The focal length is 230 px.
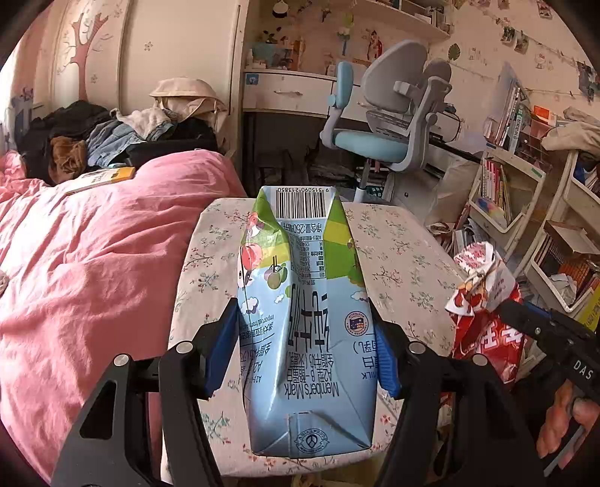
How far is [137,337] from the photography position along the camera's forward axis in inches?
8.08

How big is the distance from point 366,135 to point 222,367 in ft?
2.789

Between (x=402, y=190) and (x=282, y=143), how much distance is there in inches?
34.33

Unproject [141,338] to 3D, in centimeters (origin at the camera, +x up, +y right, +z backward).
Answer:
(-11.1, -18.4, -20.8)

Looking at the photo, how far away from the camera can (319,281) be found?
0.308 feet

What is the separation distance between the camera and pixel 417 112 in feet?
1.959

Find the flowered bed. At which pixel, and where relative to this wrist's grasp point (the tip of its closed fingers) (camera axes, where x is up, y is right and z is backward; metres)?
(405, 255), offset (0.013, 0.205, -0.277)

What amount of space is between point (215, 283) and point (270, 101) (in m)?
0.936

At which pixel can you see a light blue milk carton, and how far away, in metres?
(308, 330), 0.083 metres

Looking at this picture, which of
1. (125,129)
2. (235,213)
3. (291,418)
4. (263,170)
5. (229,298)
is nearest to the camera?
(291,418)

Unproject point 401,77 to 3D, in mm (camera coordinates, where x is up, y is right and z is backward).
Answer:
(550, 340, -560)

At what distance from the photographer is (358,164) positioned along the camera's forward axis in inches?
59.44

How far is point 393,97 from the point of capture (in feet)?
2.032

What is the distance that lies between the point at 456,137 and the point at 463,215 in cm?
59.1

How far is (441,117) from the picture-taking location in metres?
0.962

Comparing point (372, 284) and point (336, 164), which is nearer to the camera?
point (372, 284)

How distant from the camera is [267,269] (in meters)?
0.096

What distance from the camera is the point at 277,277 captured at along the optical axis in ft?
0.300

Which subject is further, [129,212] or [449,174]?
[449,174]

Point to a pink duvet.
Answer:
(94, 262)
